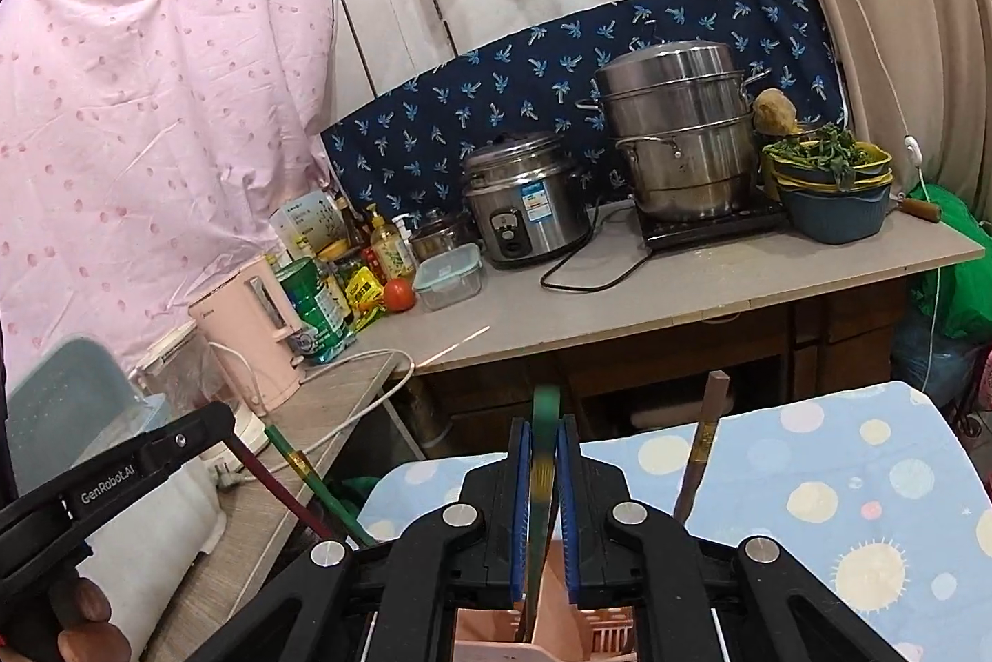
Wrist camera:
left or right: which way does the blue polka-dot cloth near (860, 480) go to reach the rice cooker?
left

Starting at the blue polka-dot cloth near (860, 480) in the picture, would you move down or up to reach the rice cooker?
up

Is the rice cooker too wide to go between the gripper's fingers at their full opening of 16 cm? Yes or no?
yes

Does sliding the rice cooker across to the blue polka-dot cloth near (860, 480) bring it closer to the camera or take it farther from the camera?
closer

